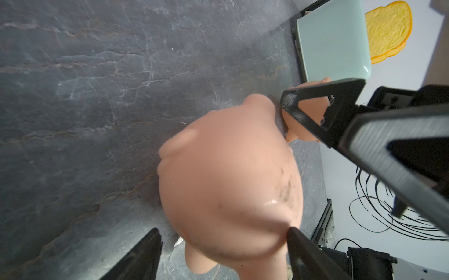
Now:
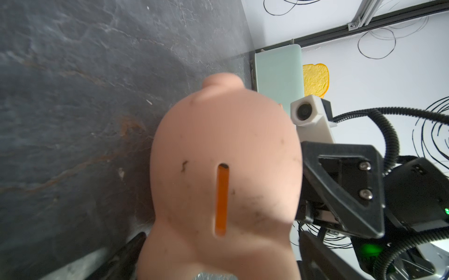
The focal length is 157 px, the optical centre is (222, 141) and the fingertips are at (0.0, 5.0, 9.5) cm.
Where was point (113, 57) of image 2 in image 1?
[154, 102]
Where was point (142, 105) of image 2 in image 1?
[178, 127]
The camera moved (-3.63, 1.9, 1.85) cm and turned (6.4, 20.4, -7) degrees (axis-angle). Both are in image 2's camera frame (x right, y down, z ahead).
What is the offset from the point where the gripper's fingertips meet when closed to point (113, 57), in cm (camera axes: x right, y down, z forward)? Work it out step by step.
Same point in image 1: (154, 102)
Lens distortion: small
Corrected for the turn = (154, 102) rotated by (-6.4, -20.4, 7) degrees = (81, 99)
Parallax in y = 99 - 57 = 42 px
Pixels from centre = 99 - 141 = -42 px
Depth = (focal length * move down - pixels from centre * move ahead) / parallax = (157 * 1.9 - (-42) * 1.85) / 42 = (298.3 - (-77.7)) / 42 = 376 / 42 = 9.0 cm
Right of the camera ~ -6.3 cm
Down from the camera ~ -4.5 cm
Offset = (right, down, depth) - fingertips = (-6.3, -4.5, 9.0) - (0.0, 5.0, 9.5) = (-6.3, -9.5, -0.5) cm
Between the fingers? no
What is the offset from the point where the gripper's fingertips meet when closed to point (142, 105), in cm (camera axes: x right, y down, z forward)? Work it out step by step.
Same point in image 1: (178, 127)
Lens distortion: small
Corrected for the turn = (178, 127) rotated by (-6.4, -20.4, 7) degrees = (110, 134)
Parallax in x = 110 - 142 = -32 px
Pixels from centre = 110 - 222 = -112 px
Depth = (focal length * move right - pixels from centre * move ahead) / parallax = (157 * (-3.63) - (-112) * 1.85) / (-32) = (-569.91 - (-207.2)) / (-32) = -362.71 / (-32) = 11.3 cm
Right of the camera = (x - centre x) * depth / focal length = (142 - 222) * 11.3 / 157 = -5.8 cm
Down from the camera = (y - centre y) * depth / focal length = (105 - 141) * 11.3 / 157 = -2.6 cm
Offset = (right, down, depth) - fingertips = (-5.8, -2.6, 11.3) - (0.0, 5.0, 9.5) = (-5.8, -7.6, 1.8) cm
Between the fingers? no
